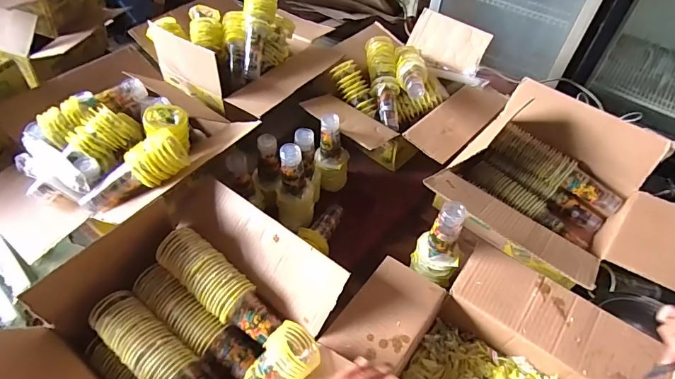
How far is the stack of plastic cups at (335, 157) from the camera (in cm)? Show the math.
Edge pixels: (332, 113), (332, 192)
Actual size: about 18.6 cm
Size in the image = 192 - 113 = 79 px
Focal length: about 400 px
Depth = focal length * actual size / size in the image = 400 * 18.6 / 79 = 94.2 cm
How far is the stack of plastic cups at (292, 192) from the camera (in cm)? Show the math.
Edge pixels: (295, 143), (295, 231)
Actual size: about 18.3 cm
Size in the image = 231 - 143 = 88 px
Depth = focal length * actual size / size in the image = 400 * 18.3 / 88 = 83.2 cm
